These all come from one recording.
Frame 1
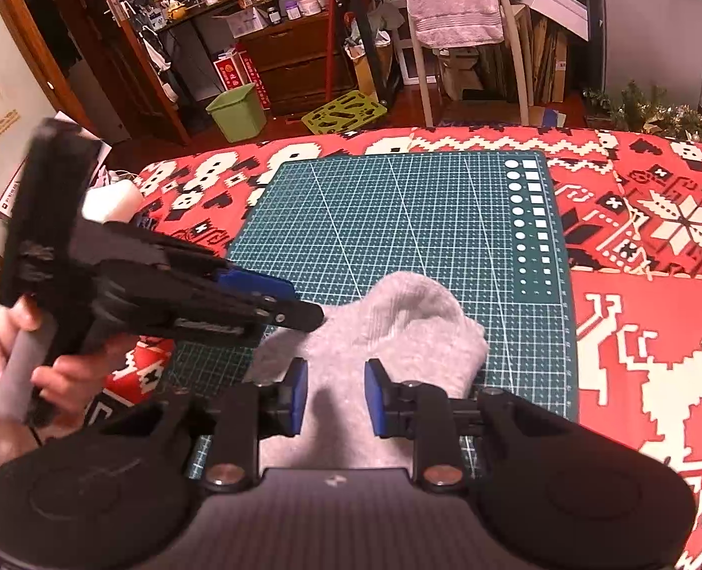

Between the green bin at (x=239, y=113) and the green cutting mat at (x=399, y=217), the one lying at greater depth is the green bin.
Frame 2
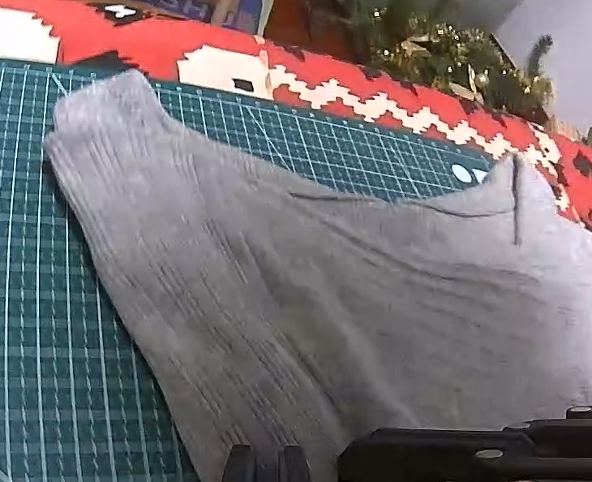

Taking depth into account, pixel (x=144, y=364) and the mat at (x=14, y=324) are 0.043m apart.
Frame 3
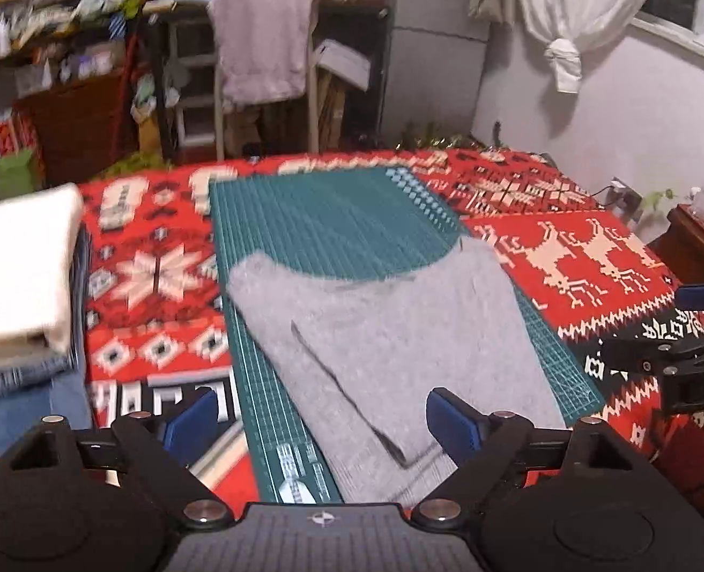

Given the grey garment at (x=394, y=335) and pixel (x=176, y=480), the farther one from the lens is the grey garment at (x=394, y=335).
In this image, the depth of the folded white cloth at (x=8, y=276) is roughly 0.244m.
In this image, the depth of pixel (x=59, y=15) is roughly 1.014m.
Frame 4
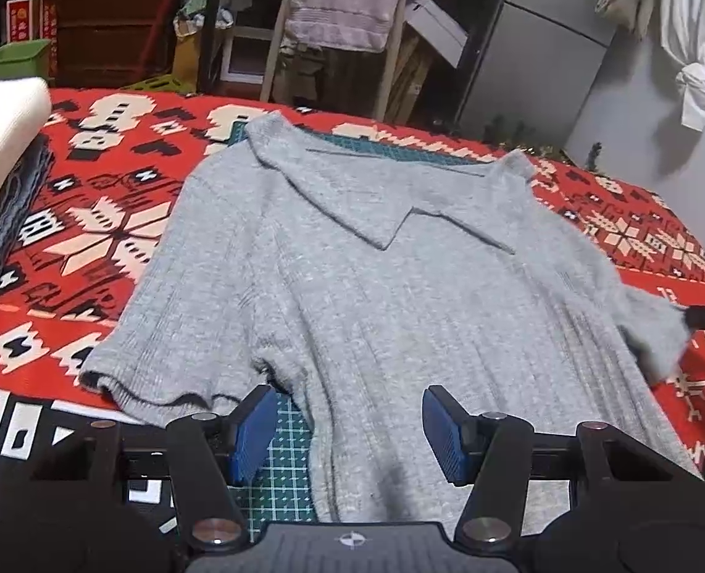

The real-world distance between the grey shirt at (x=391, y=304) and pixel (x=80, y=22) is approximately 1.706m.
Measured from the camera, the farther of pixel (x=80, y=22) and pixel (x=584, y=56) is pixel (x=584, y=56).
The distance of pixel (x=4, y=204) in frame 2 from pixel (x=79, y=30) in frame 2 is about 0.121m.
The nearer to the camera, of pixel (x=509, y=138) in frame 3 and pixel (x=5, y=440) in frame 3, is pixel (x=5, y=440) in frame 3.
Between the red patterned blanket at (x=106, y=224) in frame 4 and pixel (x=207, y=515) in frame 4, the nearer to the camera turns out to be pixel (x=207, y=515) in frame 4.
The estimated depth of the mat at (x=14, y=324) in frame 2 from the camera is 0.168m.
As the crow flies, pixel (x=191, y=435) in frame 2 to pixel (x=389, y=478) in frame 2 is 0.058m.
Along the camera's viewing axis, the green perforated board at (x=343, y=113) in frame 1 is 1.430m out.
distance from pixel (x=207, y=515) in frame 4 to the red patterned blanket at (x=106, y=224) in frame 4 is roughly 0.272m
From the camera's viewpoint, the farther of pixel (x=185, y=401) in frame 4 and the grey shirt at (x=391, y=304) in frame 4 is the grey shirt at (x=391, y=304) in frame 4.
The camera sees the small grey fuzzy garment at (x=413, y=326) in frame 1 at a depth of 0.202m.
